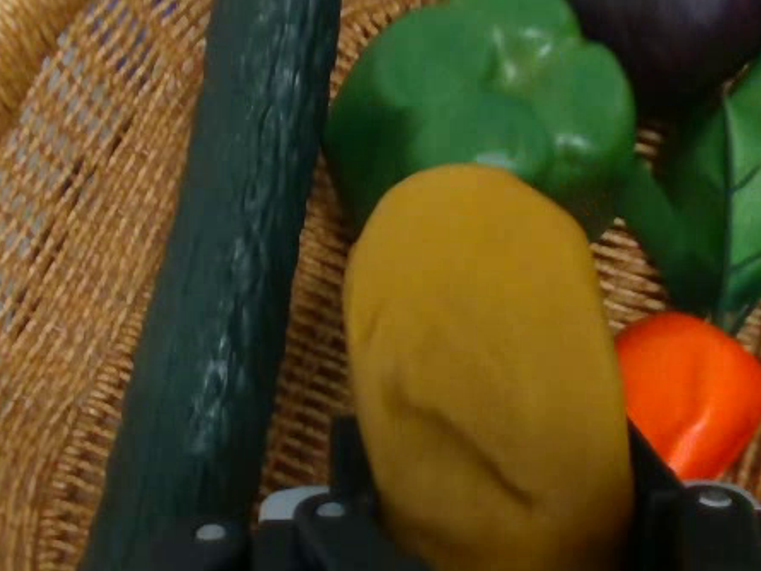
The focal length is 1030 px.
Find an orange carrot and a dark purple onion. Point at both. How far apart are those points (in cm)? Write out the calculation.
Orange carrot: at (691, 397), depth ≈ 24.6 cm
Dark purple onion: at (654, 2), depth ≈ 26.5 cm
Offset in the image plane ≈ 10.0 cm
Depth offset = 26.5 - 24.6 = 1.9 cm
Distance = sqrt(offset in the image plane^2 + depth offset^2) = sqrt(10.0^2 + 1.9^2) = 10.2 cm
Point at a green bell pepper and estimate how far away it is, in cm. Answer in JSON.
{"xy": [483, 89], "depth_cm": 24.3}
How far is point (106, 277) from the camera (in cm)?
32.4
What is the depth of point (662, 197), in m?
0.297
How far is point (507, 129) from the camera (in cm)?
23.9
